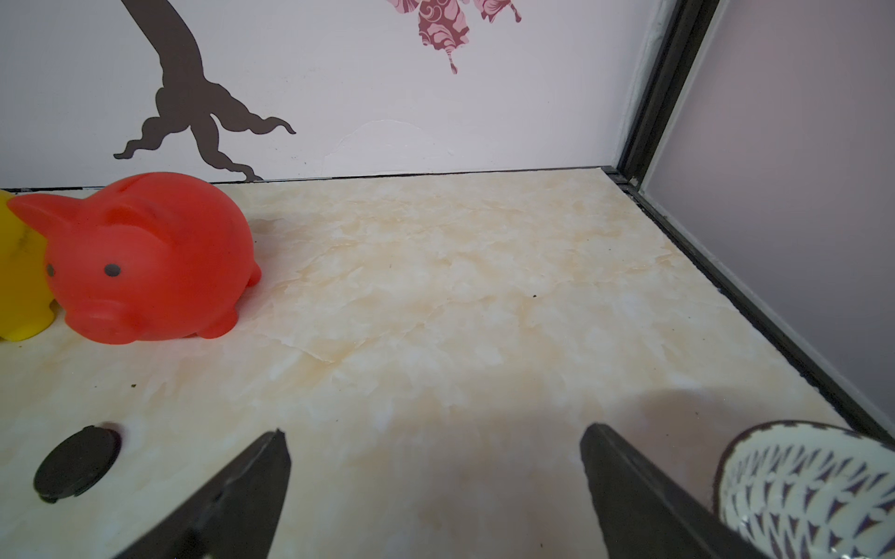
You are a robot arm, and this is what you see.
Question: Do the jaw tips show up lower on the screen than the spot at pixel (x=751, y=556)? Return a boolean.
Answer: false

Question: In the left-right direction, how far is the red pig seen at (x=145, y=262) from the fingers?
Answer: left by 7.0 in

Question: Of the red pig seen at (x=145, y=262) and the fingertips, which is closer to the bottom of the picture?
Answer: the fingertips

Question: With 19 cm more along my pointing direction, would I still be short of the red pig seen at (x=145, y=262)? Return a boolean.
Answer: false

